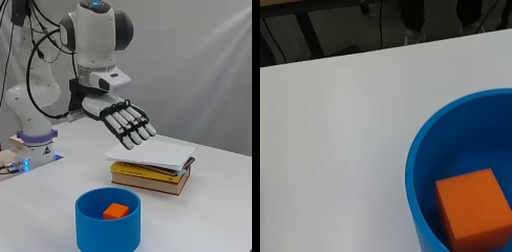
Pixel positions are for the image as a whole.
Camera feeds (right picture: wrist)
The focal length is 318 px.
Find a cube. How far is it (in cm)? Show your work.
Position in the image: (475, 208)
Opposite edges: (443, 221), (507, 203)
Size in the image = √((507 - 443)² + (221 - 203)²) = 66 px
Physical size ≈ 5.5 cm
Distance from the camera = focal length · physical size / size in the image = 318 · 5.5 / 66 = 26.5 cm
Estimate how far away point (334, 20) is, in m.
2.280
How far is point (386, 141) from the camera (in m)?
0.397
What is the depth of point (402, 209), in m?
0.339
